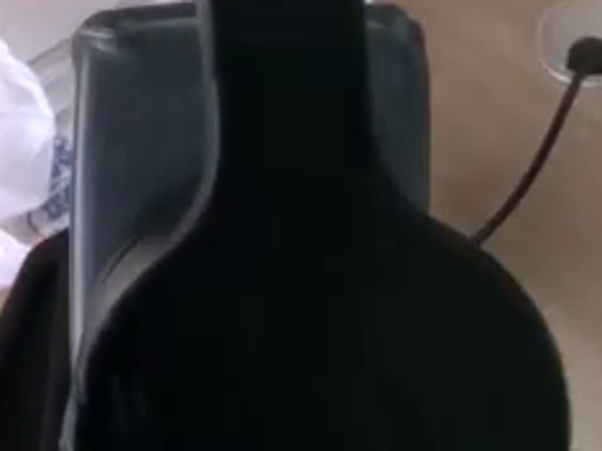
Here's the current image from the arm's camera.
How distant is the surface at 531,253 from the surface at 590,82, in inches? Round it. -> Approximately 4 in
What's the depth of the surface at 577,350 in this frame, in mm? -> Approximately 407 mm
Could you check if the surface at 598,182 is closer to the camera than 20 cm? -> No
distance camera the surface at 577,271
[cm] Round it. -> Approximately 42 cm
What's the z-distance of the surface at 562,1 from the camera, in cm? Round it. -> Approximately 50 cm
